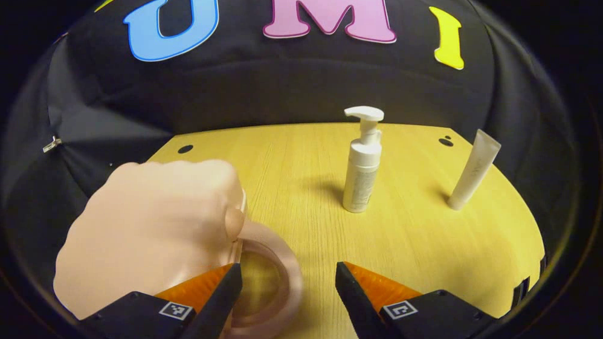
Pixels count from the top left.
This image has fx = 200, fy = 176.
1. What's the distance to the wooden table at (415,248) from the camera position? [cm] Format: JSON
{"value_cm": 24.5}
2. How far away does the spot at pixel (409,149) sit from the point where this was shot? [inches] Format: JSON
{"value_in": 19.4}
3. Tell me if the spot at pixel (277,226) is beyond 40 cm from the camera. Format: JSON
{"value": false}
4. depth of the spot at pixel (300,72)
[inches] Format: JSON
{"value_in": 18.9}
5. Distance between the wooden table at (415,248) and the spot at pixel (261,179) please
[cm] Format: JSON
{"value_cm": 33.6}
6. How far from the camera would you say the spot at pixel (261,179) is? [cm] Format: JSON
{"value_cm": 41.2}
